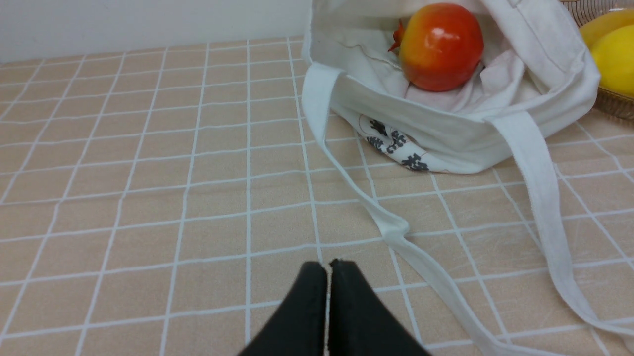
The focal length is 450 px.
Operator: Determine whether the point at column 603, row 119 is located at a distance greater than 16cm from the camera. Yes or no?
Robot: yes
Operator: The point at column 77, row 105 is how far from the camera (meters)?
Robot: 0.423m
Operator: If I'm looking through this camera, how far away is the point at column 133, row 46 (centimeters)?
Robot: 50.4cm
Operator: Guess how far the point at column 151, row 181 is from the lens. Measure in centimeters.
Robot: 34.2cm
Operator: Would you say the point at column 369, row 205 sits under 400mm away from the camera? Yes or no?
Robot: yes
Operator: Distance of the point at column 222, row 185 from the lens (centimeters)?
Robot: 33.8cm
